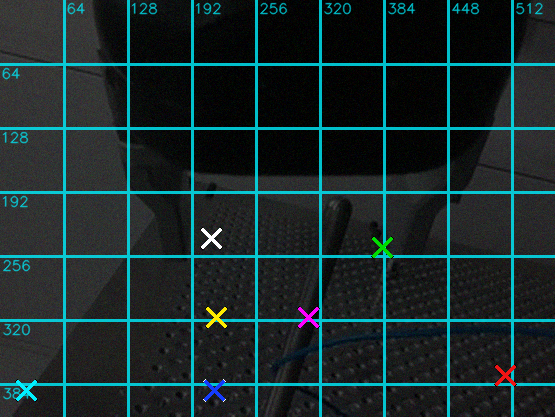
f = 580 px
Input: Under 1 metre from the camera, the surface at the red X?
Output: Yes
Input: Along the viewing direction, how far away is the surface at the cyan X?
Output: About 1.254 metres
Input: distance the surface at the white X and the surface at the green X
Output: About 0.214 metres
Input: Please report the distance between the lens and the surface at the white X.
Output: About 0.587 metres
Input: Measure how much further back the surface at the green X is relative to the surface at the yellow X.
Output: About 0.240 metres
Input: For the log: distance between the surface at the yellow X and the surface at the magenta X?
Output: About 0.192 metres
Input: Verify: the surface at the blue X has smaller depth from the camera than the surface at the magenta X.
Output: No
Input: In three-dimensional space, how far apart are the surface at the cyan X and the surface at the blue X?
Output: About 1.065 metres
